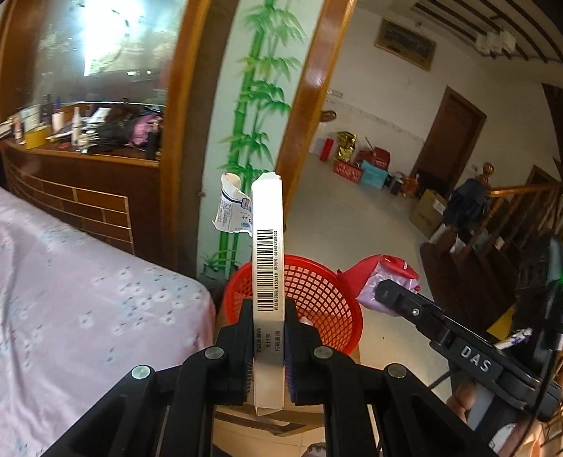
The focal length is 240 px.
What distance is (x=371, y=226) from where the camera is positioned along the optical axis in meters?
2.421

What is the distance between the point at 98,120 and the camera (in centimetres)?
48.7

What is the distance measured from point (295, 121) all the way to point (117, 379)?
0.469m

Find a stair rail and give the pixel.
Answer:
(524,203)

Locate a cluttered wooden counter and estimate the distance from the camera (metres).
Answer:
(95,140), 0.424 metres

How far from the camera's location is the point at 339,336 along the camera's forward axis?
351 mm

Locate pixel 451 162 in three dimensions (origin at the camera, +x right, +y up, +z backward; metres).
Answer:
(3.054, 1.225, -3.389)

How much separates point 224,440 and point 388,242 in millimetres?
2196

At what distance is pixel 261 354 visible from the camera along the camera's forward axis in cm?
9.0

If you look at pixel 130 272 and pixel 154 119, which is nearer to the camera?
pixel 130 272

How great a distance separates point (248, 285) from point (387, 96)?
4.000 meters

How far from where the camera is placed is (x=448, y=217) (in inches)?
77.39

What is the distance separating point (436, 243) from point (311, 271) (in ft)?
8.674

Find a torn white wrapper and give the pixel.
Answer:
(231, 210)

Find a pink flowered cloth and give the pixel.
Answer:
(56, 296)

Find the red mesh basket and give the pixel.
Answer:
(317,296)

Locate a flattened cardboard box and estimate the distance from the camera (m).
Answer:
(268, 257), 0.100 m

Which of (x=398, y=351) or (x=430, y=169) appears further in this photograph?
(x=430, y=169)

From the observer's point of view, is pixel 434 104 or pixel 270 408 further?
pixel 434 104

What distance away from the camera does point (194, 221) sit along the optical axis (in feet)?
2.243

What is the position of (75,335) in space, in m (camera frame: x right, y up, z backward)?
(-0.280, -0.141, -0.210)

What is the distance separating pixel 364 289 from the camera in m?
0.171

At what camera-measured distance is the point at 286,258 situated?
16.42 inches
